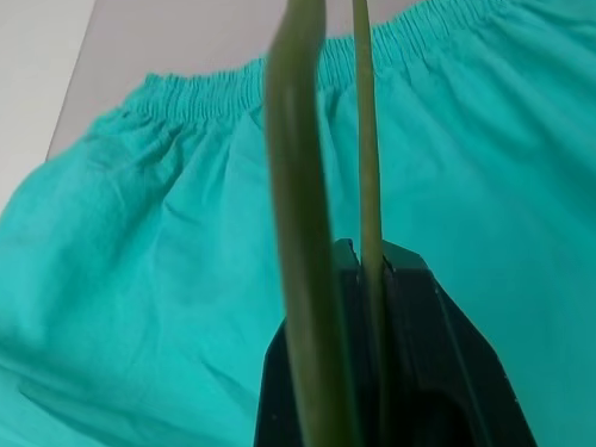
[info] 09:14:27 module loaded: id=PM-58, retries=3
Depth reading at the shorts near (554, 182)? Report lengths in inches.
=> 6.5
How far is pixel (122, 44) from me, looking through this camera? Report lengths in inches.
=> 13.5
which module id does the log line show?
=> the log line shows module id PM-58.
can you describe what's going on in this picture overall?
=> a bright teal piece of clothing with a gathered elastic waistband is spread out on a pale surface. dark gripper fingers reach in from the bottom, over the fabric. two long olive-green strips run up and down through the middle of the view, right in front of the camera.
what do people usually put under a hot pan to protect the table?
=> a trivet or a pot holder
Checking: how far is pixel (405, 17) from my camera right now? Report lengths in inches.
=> 8.7
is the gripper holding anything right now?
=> doesn't look like it
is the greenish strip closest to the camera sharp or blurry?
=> pretty blurry
